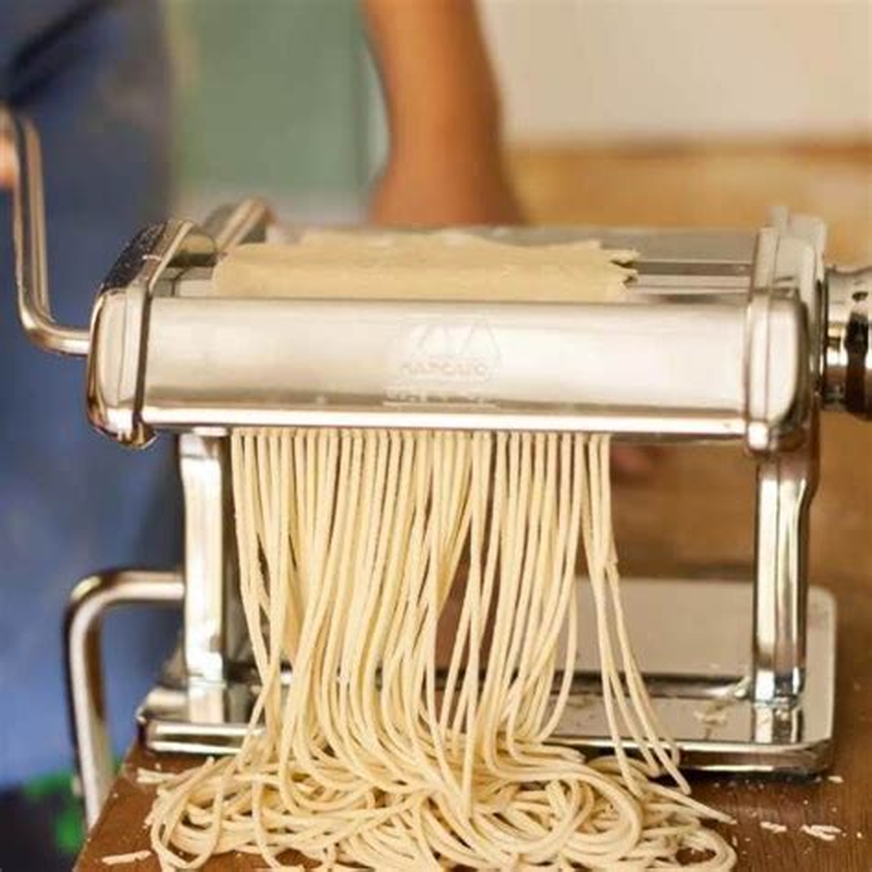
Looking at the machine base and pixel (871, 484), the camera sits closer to the machine base.
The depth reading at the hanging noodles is 0.881 m.
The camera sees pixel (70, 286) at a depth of 1.154 m.
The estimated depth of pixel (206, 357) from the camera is 0.827 m.
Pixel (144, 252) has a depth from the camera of 0.864 m.
